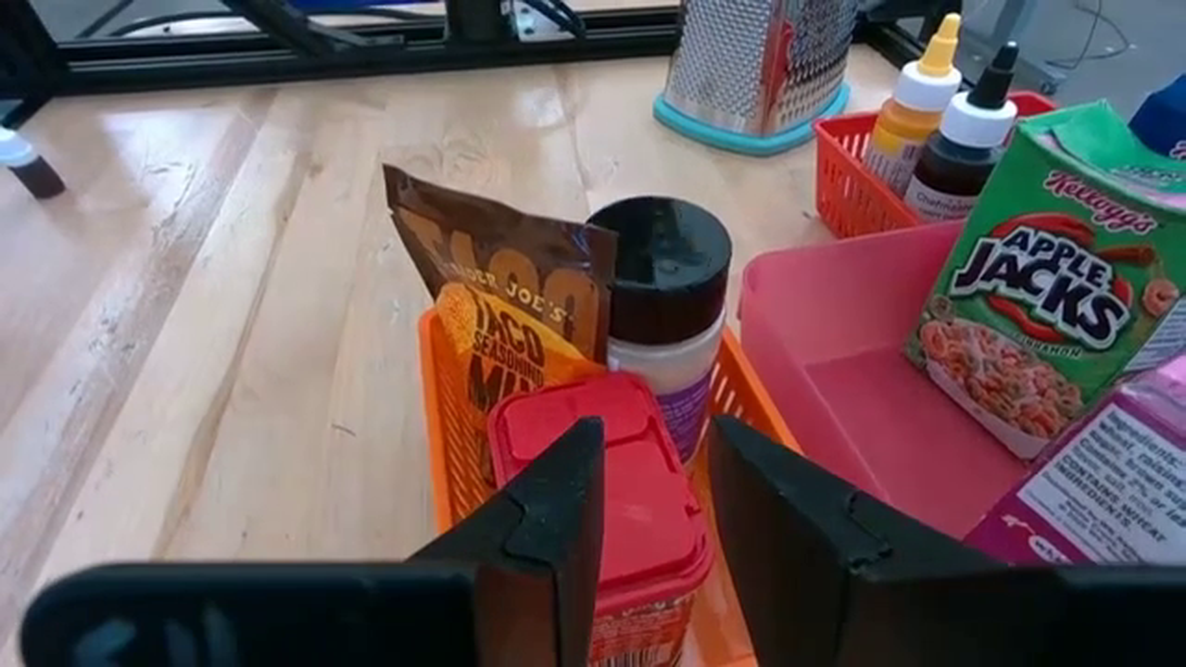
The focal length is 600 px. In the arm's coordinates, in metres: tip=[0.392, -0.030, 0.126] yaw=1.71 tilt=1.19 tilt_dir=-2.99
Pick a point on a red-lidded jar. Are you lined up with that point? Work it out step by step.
Red-lidded jar: pixel (656, 554)
Spot straight below the gripper: (647, 555)
Gap right in the picture: about 0.002 m
Gap up in the picture: about 0.001 m
Picture right, in the arm's axes = (cos(yaw), sin(yaw)) = (cos(1.71), sin(1.71)) = (-0.139, 0.990)
Picture up, in the arm's axes = (-sin(yaw), cos(yaw)) = (-0.990, -0.139)
Move = gap right * picture right + gap up * picture up = 0.002 * (-0.139, 0.990) + 0.001 * (-0.990, -0.139) = (-0.001, 0.002) m
Target = tip + move = (0.392, -0.030) + (-0.001, 0.002) = (0.391, -0.028) m
Distance to move = sqrt((-0.001)^2 + 0.002^2) = 0.002 m
Lined up (within 0.02 m)? 0.002 < 0.02, so yes
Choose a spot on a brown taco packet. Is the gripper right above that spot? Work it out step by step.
Brown taco packet: pixel (516, 267)
Spot straight below the gripper: (647, 555)
Gap right in the picture: about -0.035 m
Gap up in the picture: about 0.069 m
Picture right, in the arm's axes = (cos(yaw), sin(yaw)) = (cos(1.71), sin(1.71)) = (-0.139, 0.990)
Picture up, in the arm's axes = (-sin(yaw), cos(yaw)) = (-0.990, -0.139)
Move = gap right * picture right + gap up * picture up = -0.035 * (-0.139, 0.990) + 0.069 * (-0.990, -0.139) = (-0.063, -0.044) m
Target = tip + move = (0.392, -0.030) + (-0.063, -0.044) = (0.329, -0.074) m
Distance to move = sqrt((-0.063)^2 + (-0.044)^2) = 0.077 m
Lined up (within 0.02 m)? 0.077 >= 0.02, so no
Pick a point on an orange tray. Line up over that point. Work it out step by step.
Orange tray: pixel (727, 395)
Spot straight below the gripper: (647, 555)
Gap right in the picture: about 0.035 m
Gap up in the picture: about 0.084 m
Picture right, in the arm's axes = (cos(yaw), sin(yaw)) = (cos(1.71), sin(1.71)) = (-0.139, 0.990)
Picture up, in the arm's axes = (-sin(yaw), cos(yaw)) = (-0.990, -0.139)
Move = gap right * picture right + gap up * picture up = 0.035 * (-0.139, 0.990) + 0.084 * (-0.990, -0.139) = (-0.088, 0.023) m
Target = tip + move = (0.392, -0.030) + (-0.088, 0.023) = (0.304, -0.007) m
Distance to move = sqrt((-0.088)^2 + 0.023^2) = 0.091 m
Already lined up (within 0.02 m)? 0.091 >= 0.02, so no
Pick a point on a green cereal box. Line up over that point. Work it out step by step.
Green cereal box: pixel (1057, 312)
Spot straight below the gripper: (647, 555)
Gap right in the picture: about 0.153 m
Gap up in the picture: about 0.098 m
Picture right, in the arm's axes = (cos(yaw), sin(yaw)) = (cos(1.71), sin(1.71)) = (-0.139, 0.990)
Picture up, in the arm's axes = (-sin(yaw), cos(yaw)) = (-0.990, -0.139)
Move = gap right * picture right + gap up * picture up = 0.153 * (-0.139, 0.990) + 0.098 * (-0.990, -0.139) = (-0.118, 0.138) m
Target = tip + move = (0.392, -0.030) + (-0.118, 0.138) = (0.274, 0.108) m
Distance to move = sqrt((-0.118)^2 + 0.138^2) = 0.182 m
Already lined up (within 0.02 m)? 0.182 >= 0.02, so no
